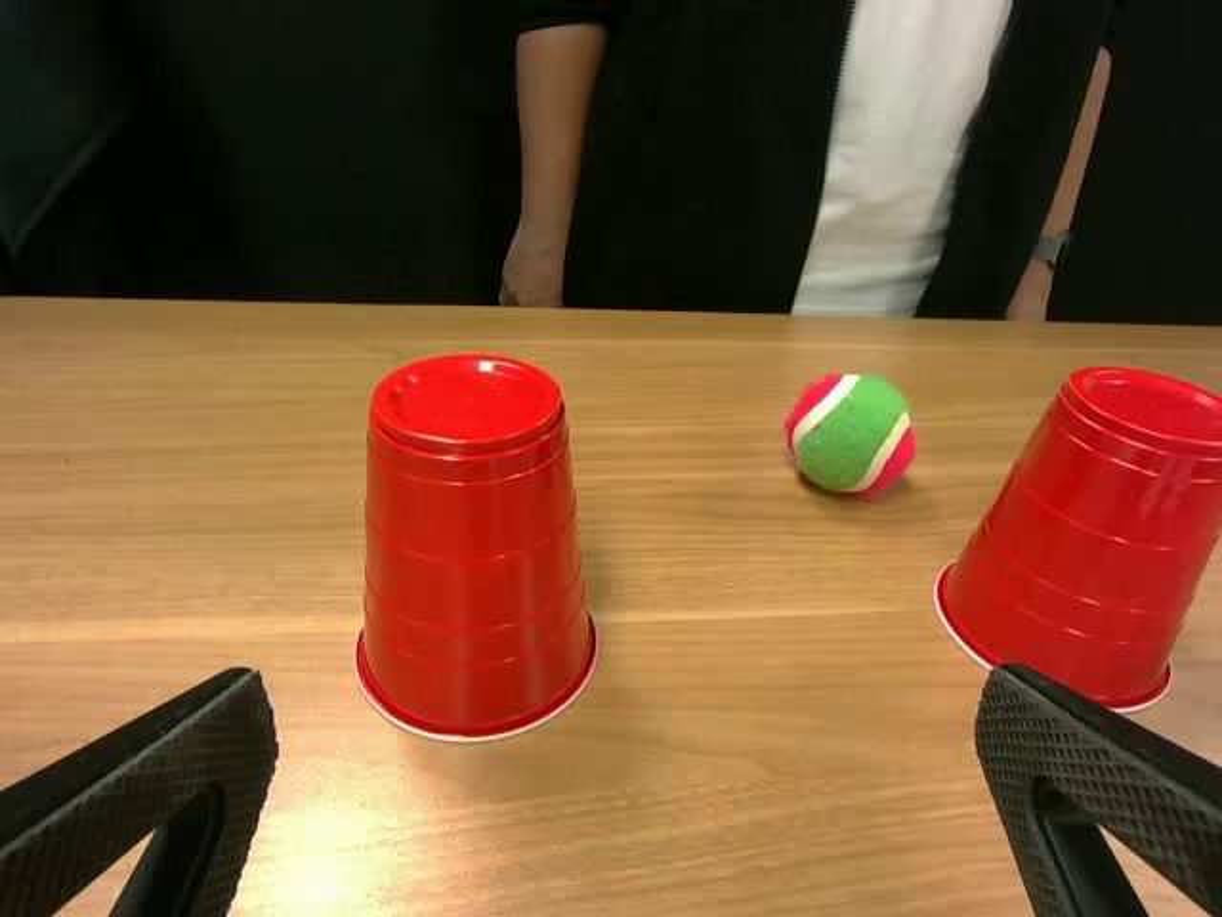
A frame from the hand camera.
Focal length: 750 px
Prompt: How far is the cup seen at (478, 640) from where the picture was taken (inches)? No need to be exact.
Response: It's roughly 10in from the lens.

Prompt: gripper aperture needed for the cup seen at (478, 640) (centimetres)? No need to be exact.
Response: The cup seen at (478, 640): about 7cm.

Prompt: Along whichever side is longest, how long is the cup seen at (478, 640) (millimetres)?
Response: Around 135mm long.

